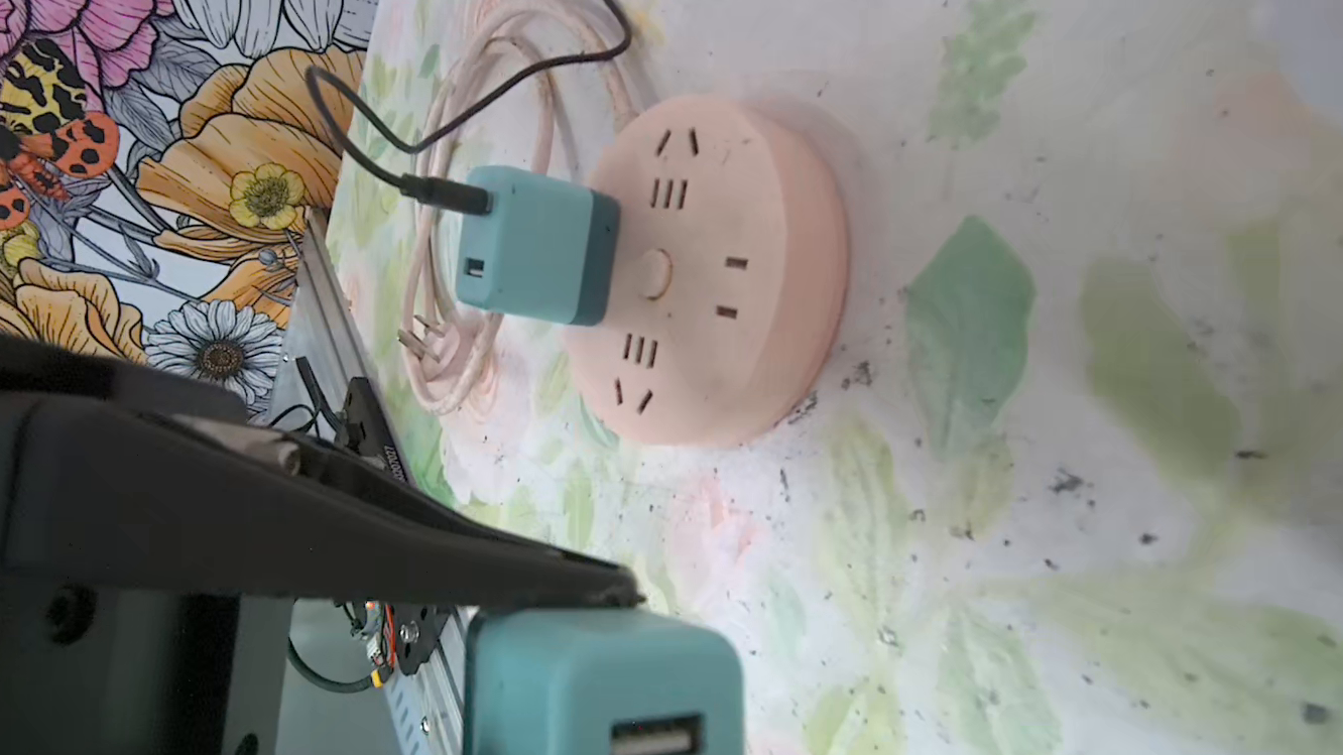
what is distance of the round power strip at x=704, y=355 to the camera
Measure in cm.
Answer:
19.6 centimeters
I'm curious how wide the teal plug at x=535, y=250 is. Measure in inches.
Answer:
1.9 inches
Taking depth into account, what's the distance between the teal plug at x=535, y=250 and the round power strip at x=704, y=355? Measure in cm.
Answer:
6.0 centimeters
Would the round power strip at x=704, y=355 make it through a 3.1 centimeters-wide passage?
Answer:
no
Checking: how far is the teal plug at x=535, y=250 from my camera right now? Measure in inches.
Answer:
8.2 inches
